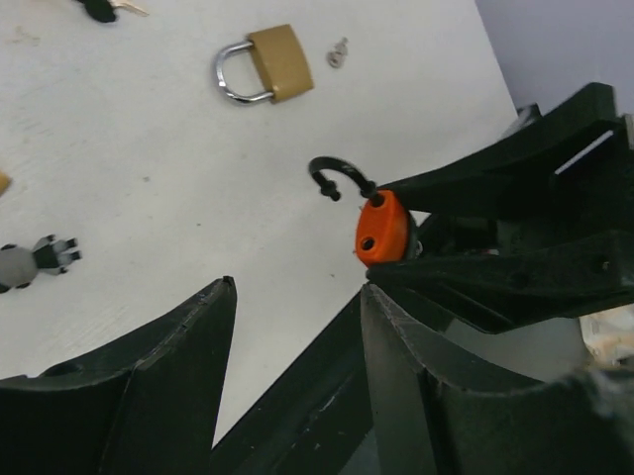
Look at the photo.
<question>I'm wondering whether the brass padlock located at column 273, row 45 is less wide than 80 millimeters.</question>
<answer>yes</answer>
<question>If you measured from the camera, would the brass padlock located at column 273, row 45 or the panda charm be closer?</question>
<answer>The panda charm is closest.</answer>
<question>How far does the brass padlock located at column 273, row 45 sit from the panda charm located at column 14, row 264 in millimetres?</question>
<answer>Roughly 288 millimeters in a straight line.</answer>
